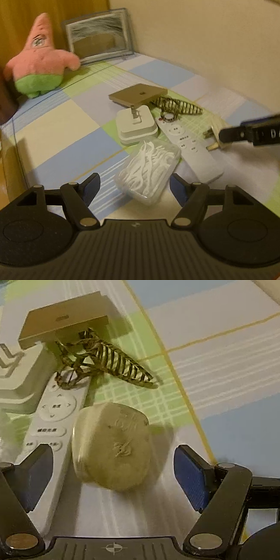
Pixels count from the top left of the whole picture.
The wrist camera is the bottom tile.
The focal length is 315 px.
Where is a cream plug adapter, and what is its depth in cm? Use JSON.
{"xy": [18, 381], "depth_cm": 25.4}
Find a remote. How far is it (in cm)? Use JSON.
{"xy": [52, 421], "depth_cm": 22.8}
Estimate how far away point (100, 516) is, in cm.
18.0
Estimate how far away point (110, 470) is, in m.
0.17
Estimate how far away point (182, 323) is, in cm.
27.9
